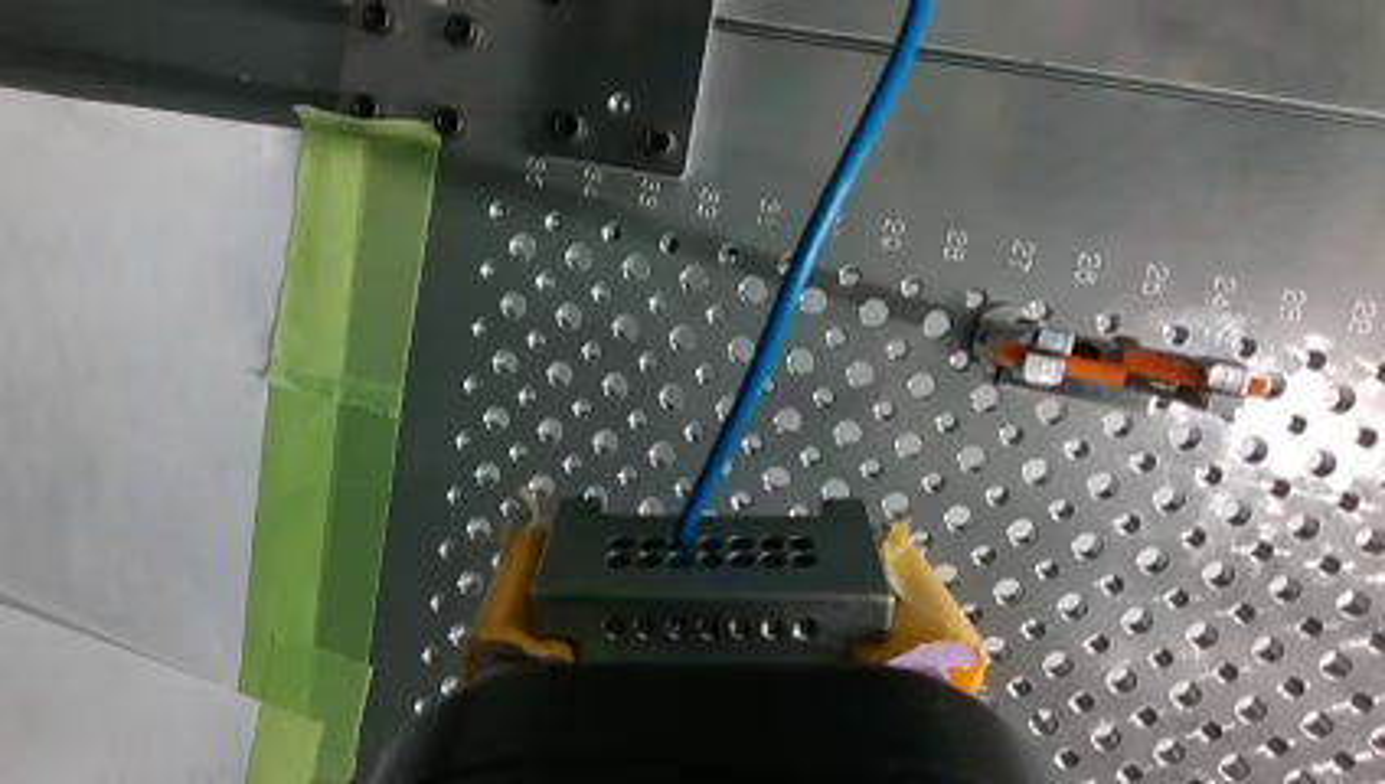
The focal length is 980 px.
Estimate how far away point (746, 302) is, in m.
0.32
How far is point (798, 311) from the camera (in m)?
0.32
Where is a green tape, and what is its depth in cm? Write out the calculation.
Location: (367, 168)
Edge pixels: (301, 712), (371, 122)
Apparent span = √((371 − 301)² + (712 − 122)²) = 594 px
Actual span ≈ 21.6 cm
Depth = focal length × actual span / apparent span = 980 × 21.6 / 594 = 35.6 cm
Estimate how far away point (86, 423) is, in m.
0.37
